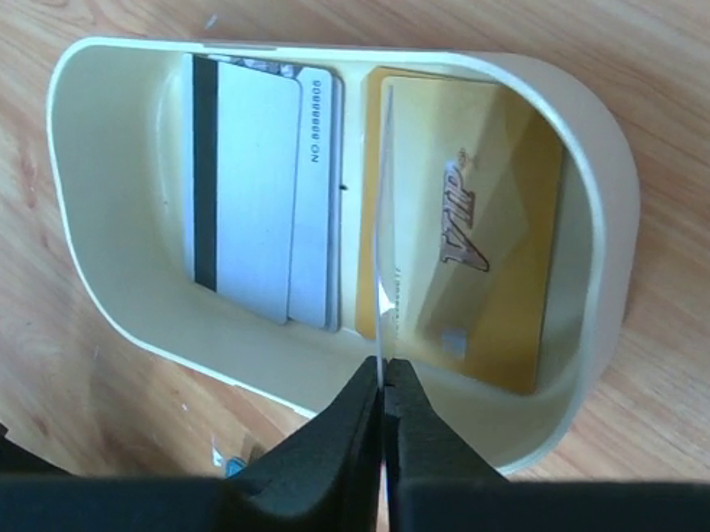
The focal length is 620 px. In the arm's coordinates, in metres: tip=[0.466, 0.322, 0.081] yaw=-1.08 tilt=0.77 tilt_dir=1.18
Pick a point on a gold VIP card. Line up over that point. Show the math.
Gold VIP card: pixel (472, 155)
Where the gripper would land: (464, 323)
Offset right in the image: about 0.002 m
Offset up in the image: about 0.048 m
Image right, in the arm's axes = (cos(yaw), sin(yaw)) = (cos(-1.08), sin(-1.08)) = (0.471, -0.882)
Image up, in the arm's axes = (-sin(yaw), cos(yaw)) = (0.882, 0.471)
Move = offset right * image right + offset up * image up = 0.002 * (0.471, -0.882) + 0.048 * (0.882, 0.471) = (0.043, 0.021) m
Goal = tip + move = (0.466, 0.322) + (0.043, 0.021) = (0.509, 0.343) m
Length of the move = sqrt(0.043^2 + 0.021^2) = 0.048 m
Lined up before moving (within 0.02 m)? 0.048 >= 0.02, so no
